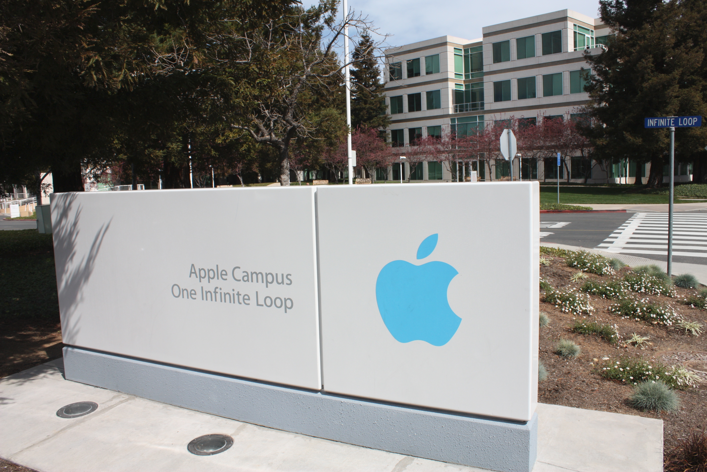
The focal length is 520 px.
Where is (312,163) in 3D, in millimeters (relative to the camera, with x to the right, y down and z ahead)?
(-3483, -6139, 44469)

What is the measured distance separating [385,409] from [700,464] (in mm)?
2090

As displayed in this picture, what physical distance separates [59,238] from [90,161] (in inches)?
305

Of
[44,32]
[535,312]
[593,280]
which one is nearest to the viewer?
[535,312]

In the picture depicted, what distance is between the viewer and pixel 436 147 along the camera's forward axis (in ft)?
172

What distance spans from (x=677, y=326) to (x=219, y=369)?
229 inches

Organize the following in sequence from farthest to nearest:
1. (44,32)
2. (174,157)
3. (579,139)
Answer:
(579,139) > (174,157) > (44,32)

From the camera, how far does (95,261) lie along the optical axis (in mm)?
5102

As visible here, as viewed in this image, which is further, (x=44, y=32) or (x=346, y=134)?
(x=346, y=134)

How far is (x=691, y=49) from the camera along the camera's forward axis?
34250 millimetres

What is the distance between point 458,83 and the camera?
5903 cm

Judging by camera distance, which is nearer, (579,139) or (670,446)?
(670,446)

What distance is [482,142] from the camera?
47188 mm

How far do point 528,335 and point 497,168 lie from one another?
5539cm

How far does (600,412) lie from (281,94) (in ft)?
37.1

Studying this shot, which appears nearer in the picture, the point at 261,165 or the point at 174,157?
the point at 174,157

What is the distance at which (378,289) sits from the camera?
369 centimetres

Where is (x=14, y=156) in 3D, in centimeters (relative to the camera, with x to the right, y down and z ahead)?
(-687, -161, 1055)

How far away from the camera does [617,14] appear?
37562 millimetres

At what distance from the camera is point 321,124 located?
77.0 ft

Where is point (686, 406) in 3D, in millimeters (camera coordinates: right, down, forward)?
(2921, 1497, 4566)

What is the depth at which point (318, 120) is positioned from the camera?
79.0 ft

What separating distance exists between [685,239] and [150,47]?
15.6 m
